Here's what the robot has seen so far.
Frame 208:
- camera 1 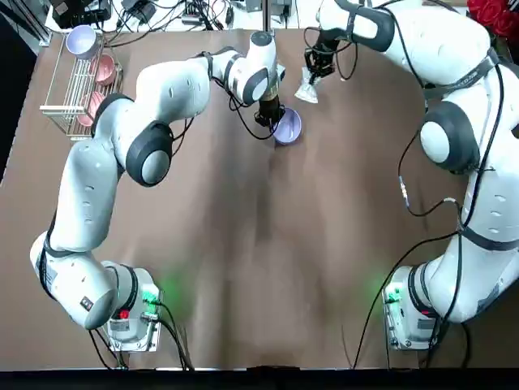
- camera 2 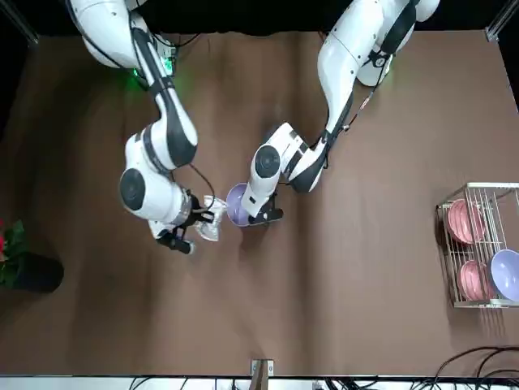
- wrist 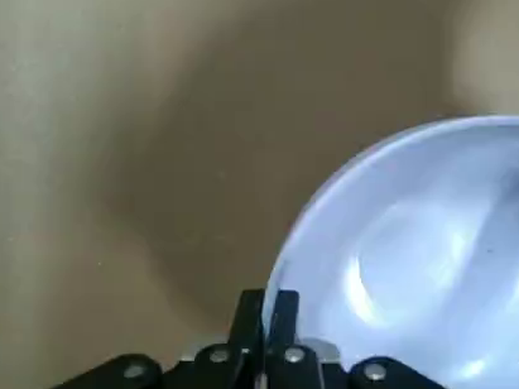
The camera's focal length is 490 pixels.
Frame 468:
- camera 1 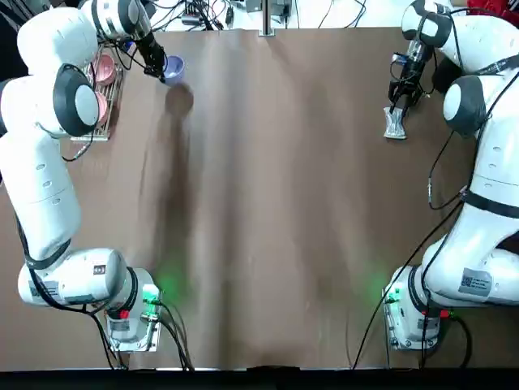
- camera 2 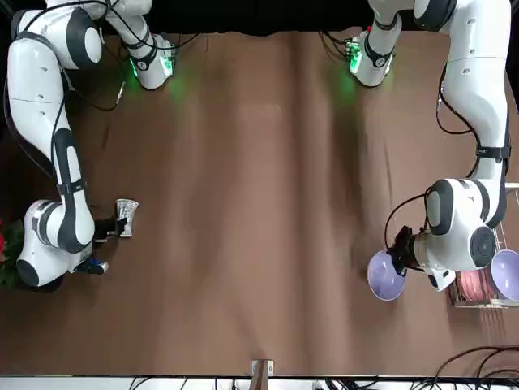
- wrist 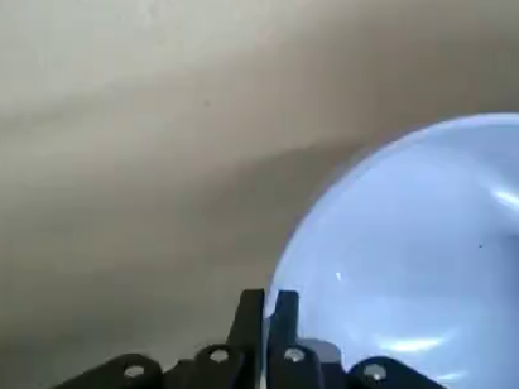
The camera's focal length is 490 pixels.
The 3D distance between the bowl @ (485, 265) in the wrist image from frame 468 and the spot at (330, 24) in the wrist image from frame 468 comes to 4.7 in.
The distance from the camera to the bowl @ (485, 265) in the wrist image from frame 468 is 6.8 in.
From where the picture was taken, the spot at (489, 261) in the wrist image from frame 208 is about 6.8 in away.
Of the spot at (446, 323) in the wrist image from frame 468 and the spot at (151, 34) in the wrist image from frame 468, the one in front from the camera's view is the spot at (446, 323) in the wrist image from frame 468.
